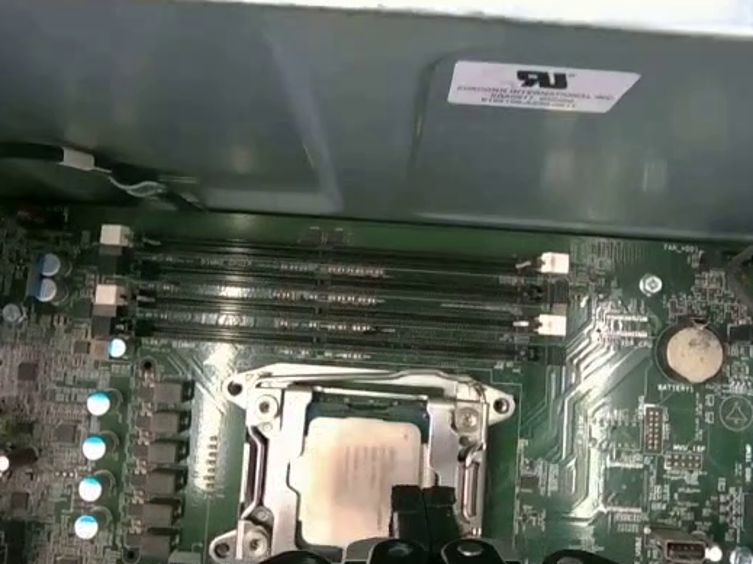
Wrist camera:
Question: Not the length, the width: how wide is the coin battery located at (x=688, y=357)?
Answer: Close to 0.022 m.

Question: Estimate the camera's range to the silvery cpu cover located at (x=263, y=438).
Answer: The depth is 0.198 m.

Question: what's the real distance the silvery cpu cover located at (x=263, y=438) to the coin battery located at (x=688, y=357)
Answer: About 0.150 m, straight-line.

